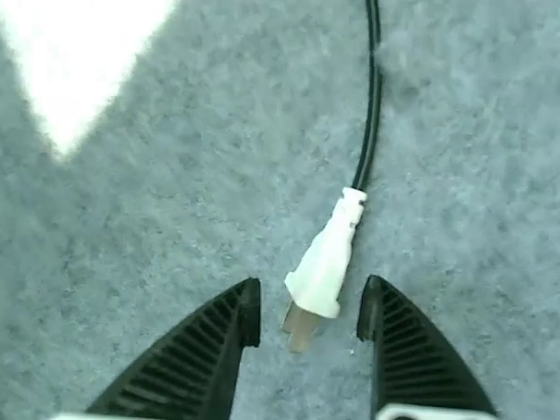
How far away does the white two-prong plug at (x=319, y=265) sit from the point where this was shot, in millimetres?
approx. 128 millimetres

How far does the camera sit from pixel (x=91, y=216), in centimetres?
approx. 15.0 centimetres

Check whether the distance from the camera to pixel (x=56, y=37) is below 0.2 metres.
yes

